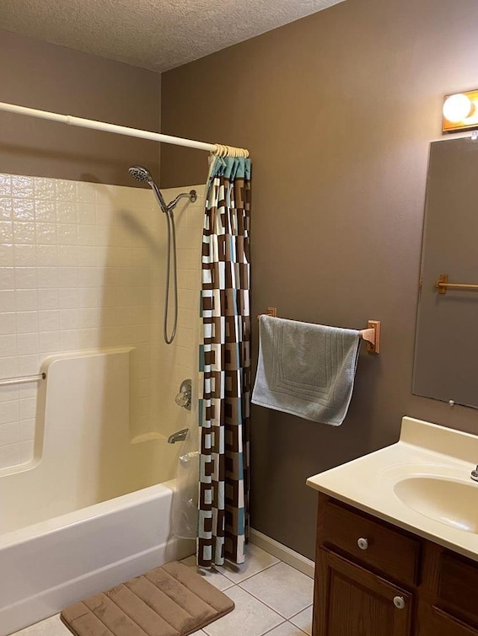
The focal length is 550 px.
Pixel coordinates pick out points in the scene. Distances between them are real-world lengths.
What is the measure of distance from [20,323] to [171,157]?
1.22 m

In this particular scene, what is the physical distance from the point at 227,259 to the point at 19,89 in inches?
50.4

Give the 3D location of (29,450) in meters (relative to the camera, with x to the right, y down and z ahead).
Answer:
(-1.06, 0.67, 2.78)

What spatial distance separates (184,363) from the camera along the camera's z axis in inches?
119

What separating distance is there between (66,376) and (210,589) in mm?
1244

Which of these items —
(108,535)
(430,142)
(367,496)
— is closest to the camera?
(367,496)

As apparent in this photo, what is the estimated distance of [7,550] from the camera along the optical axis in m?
2.05

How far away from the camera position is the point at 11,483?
8.74 ft

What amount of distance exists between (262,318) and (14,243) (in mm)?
1236

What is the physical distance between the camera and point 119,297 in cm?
306

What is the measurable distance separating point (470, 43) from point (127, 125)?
1812 millimetres

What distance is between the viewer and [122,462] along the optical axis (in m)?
3.08

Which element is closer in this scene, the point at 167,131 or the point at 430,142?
the point at 430,142

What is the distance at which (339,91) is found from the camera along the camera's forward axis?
2245 mm

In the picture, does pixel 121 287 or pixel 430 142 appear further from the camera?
pixel 121 287

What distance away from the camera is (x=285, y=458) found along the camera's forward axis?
2.59 meters

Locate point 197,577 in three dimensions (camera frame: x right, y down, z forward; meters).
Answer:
(-0.19, 1.17, 2.47)

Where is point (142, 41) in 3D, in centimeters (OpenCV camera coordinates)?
(-46, -131, 266)

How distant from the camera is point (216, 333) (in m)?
2.49

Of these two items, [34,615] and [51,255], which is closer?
[34,615]

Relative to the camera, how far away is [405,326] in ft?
6.82

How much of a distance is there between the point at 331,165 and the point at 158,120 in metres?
1.29

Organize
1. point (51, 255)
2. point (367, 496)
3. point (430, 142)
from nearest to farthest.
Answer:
1. point (367, 496)
2. point (430, 142)
3. point (51, 255)
